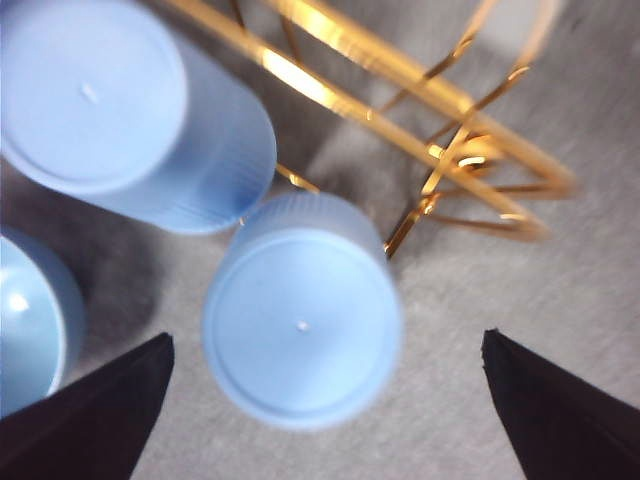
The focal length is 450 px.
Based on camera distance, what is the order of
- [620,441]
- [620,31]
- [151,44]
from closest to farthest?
1. [620,441]
2. [151,44]
3. [620,31]

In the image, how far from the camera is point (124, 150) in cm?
12.3

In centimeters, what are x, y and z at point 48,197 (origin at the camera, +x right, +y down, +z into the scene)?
(-16.6, -2.5, 27.0)

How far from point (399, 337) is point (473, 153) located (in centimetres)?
16.5

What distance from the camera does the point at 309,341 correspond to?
0.413ft

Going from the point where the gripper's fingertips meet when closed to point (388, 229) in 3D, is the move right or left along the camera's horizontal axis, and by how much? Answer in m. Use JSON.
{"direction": "right", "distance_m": 0.035}

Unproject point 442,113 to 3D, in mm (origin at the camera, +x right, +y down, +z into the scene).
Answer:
(65, -71, 257)

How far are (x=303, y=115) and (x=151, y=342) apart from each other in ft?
0.58

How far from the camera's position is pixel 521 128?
0.26 m

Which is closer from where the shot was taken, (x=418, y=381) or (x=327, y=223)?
(x=327, y=223)

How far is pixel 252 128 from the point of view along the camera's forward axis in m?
0.19

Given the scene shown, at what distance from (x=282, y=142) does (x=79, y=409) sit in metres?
0.20

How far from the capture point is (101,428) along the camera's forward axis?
9.1 centimetres

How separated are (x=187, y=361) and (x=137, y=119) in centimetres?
19.3

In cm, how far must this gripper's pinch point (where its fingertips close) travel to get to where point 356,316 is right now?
1.1

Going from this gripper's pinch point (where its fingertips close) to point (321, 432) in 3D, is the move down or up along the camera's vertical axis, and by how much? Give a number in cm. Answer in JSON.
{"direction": "down", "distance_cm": 9.1}

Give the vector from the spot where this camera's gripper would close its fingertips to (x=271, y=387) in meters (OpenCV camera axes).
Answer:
(-0.017, 0.012, 0.003)

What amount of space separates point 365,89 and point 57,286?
19.3cm

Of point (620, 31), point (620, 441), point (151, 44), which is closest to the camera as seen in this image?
point (620, 441)

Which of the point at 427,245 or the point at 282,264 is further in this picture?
the point at 427,245

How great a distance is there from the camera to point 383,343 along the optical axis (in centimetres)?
12.6

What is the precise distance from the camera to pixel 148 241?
271mm

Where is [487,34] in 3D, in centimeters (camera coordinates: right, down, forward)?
(8.9, -11.4, 25.2)

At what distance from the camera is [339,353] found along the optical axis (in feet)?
0.41

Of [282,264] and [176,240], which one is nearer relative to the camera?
[282,264]

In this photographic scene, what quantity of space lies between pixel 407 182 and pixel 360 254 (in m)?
0.15

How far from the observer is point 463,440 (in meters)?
0.28
